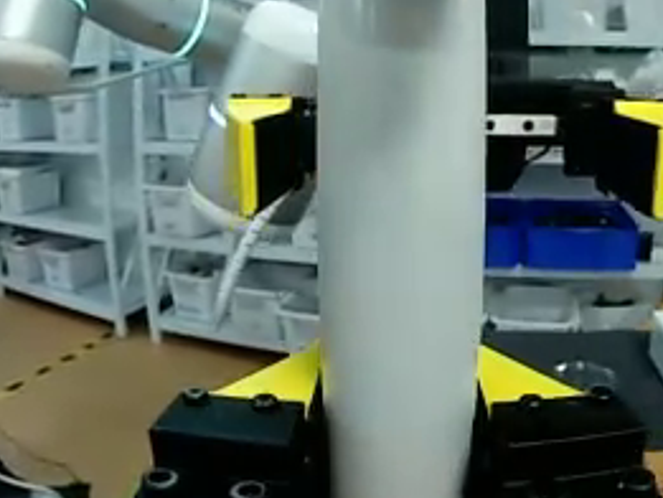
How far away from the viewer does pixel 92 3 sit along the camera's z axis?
20.36 inches

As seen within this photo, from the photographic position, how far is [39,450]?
62.63 inches

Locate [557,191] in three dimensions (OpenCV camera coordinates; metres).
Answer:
(1.017, -0.240, 2.261)

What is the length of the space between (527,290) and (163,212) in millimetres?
1609

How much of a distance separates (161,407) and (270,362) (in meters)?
0.572

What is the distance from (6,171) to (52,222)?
18.31 inches

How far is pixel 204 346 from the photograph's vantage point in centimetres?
250.6

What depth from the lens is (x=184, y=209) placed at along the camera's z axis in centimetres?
229.4

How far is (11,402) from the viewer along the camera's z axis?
186.0cm

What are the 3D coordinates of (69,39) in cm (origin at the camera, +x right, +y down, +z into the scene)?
(-28.3, -20.4, 48.6)

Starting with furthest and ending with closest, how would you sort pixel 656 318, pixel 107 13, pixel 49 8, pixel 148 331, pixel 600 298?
pixel 148 331, pixel 600 298, pixel 656 318, pixel 107 13, pixel 49 8

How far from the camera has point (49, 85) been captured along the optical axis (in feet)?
1.647

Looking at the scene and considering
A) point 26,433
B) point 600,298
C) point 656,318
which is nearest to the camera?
point 656,318

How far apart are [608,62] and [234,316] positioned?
1.936 meters

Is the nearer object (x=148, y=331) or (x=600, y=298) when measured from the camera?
(x=600, y=298)

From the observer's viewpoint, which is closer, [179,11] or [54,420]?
[179,11]

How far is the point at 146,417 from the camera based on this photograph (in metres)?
1.884

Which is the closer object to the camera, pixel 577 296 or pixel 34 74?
pixel 34 74

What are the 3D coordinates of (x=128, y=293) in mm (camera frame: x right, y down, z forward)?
(-1087, 266, 2732)

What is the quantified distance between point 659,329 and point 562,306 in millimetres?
1539

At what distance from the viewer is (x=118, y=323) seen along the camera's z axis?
8.518ft

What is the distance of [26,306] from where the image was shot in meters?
2.892

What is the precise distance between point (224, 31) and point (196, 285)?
6.371 feet
